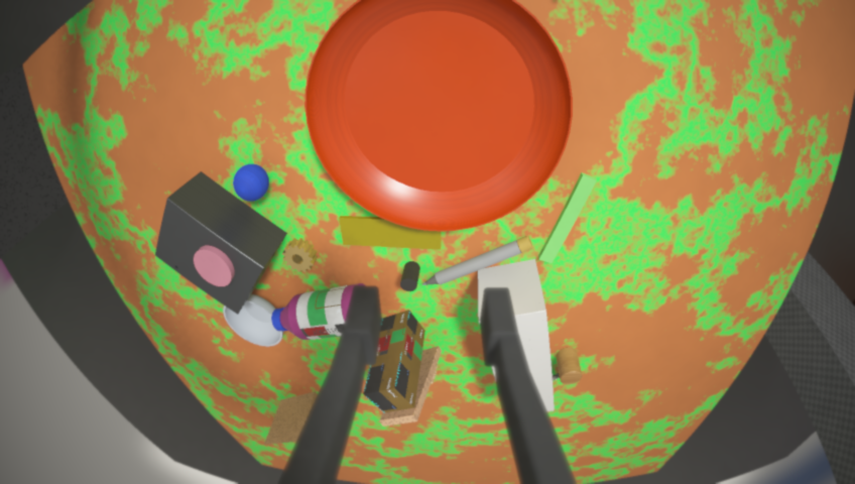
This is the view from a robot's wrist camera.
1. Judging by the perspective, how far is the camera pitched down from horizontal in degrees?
55
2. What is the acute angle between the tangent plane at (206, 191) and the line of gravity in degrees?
0
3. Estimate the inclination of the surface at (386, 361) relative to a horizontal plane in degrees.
90
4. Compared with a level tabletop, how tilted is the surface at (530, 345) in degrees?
0
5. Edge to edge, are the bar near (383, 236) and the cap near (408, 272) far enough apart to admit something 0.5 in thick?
yes
